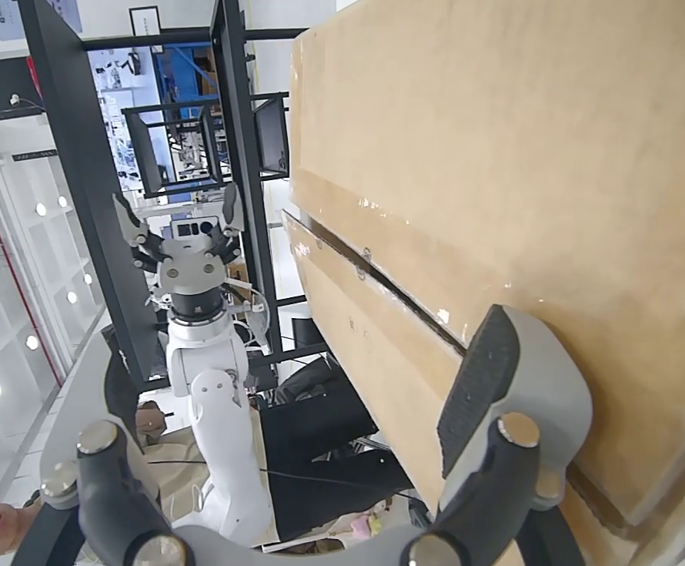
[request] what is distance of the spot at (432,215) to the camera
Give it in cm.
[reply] roughly 14.0 cm
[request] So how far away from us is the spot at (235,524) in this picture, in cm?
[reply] roughly 49.8 cm
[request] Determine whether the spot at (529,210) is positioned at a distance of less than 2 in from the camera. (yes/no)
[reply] no
